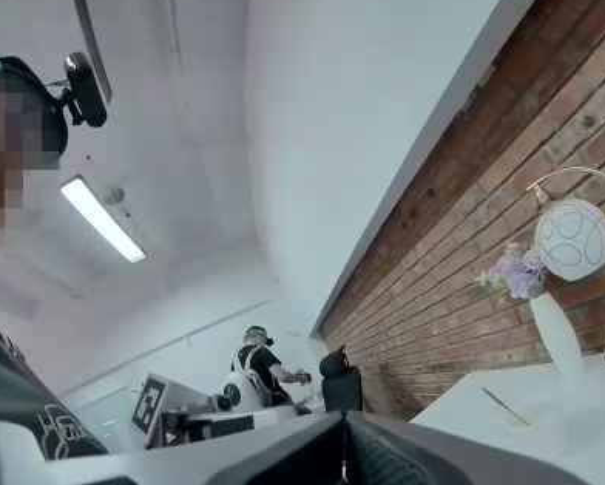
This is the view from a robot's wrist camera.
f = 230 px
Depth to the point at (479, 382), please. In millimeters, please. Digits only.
537

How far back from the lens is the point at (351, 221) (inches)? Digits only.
37.7

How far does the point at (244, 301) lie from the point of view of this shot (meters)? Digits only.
3.200

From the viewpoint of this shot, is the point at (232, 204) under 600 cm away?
Yes

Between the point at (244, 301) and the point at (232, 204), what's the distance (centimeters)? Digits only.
130.5

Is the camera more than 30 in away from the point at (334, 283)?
Yes

